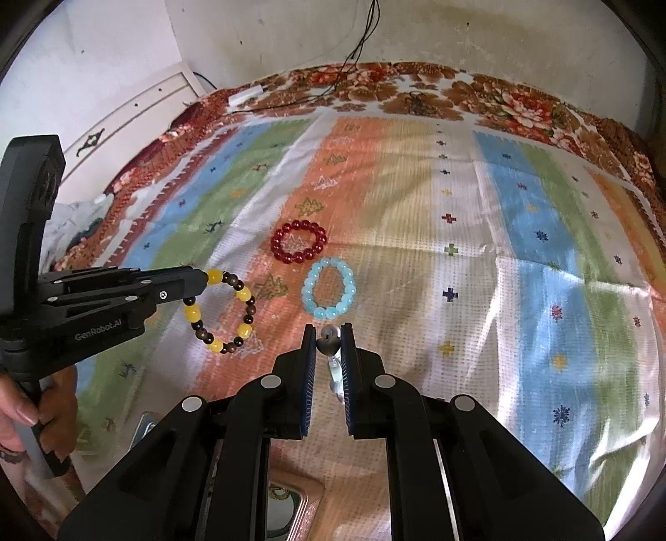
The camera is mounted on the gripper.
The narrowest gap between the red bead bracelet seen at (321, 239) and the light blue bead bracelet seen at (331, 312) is 0.5 inches.
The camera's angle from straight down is 37°.
